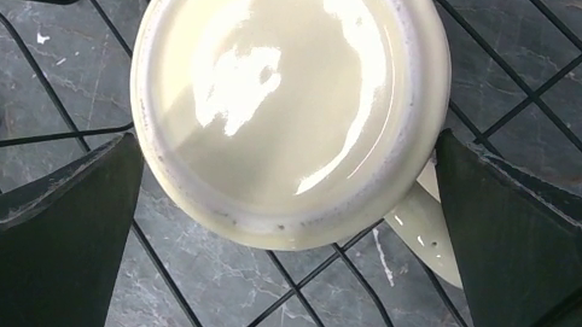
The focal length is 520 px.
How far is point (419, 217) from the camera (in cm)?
17.8
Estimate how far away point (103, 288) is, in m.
0.120
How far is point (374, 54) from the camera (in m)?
0.141
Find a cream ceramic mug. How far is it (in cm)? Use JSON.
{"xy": [292, 60], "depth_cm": 14.9}
